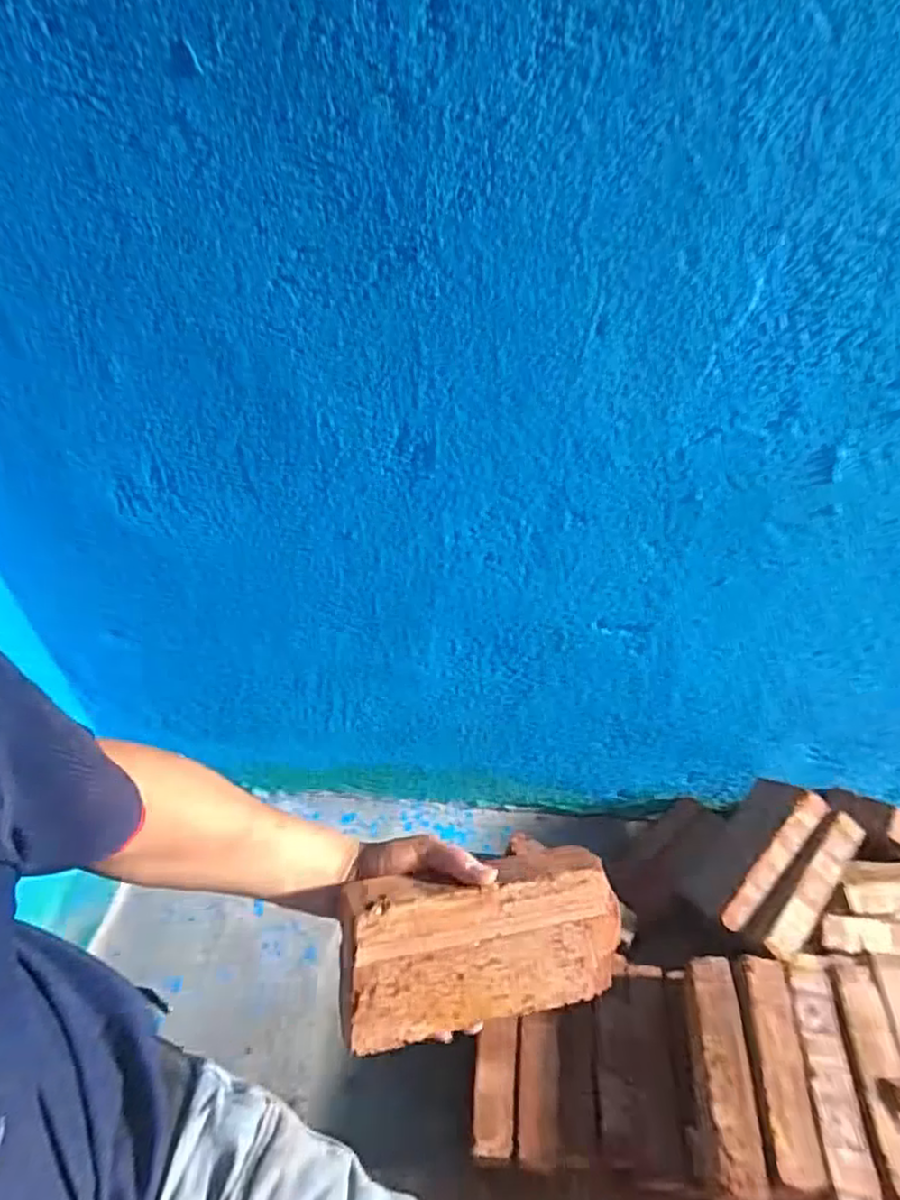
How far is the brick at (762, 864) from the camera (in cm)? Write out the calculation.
Edge pixels: (798, 787), (706, 916)
True size ≈ 23.4 cm
Size in the image = √((798 − 706)² + (916 − 787)²) = 158 px
Focal length ≈ 630 px
Depth = focal length × true size ÷ size in the image = 630 × 23.4 ÷ 158 = 93.3 cm
